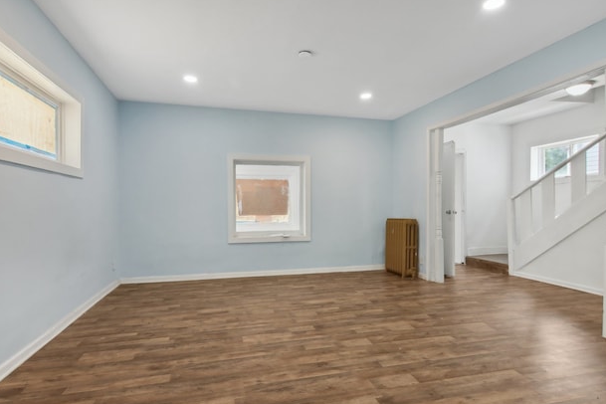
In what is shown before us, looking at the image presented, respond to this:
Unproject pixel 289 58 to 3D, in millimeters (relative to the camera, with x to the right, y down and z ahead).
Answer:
(-140, -1423, 3103)

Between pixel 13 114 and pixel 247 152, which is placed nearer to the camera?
pixel 13 114

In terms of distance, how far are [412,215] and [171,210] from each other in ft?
12.0

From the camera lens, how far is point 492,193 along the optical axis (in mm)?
6440

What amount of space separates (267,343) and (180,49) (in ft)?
8.92

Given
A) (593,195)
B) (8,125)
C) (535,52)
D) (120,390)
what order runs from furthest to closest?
(593,195), (535,52), (8,125), (120,390)

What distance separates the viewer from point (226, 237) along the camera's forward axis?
469 centimetres

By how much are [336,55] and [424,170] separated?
7.68ft

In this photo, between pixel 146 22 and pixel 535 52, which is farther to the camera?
pixel 535 52

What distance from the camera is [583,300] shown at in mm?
3614

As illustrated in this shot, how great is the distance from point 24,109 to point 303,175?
3.43 m

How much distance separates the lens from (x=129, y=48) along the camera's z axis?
290 cm

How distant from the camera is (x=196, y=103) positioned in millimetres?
4498

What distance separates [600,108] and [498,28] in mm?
4098

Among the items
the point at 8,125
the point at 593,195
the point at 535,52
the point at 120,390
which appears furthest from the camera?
the point at 593,195

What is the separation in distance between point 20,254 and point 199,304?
170 centimetres

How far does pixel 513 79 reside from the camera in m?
3.21

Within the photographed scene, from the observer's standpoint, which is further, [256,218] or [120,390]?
[256,218]

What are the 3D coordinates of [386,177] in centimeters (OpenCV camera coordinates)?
(143, -42, 538)

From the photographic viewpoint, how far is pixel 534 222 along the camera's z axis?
6101mm

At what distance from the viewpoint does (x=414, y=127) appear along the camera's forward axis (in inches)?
191

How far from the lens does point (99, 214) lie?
11.6 ft

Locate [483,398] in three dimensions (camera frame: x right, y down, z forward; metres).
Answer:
(0.99, 1.08, 1.71)
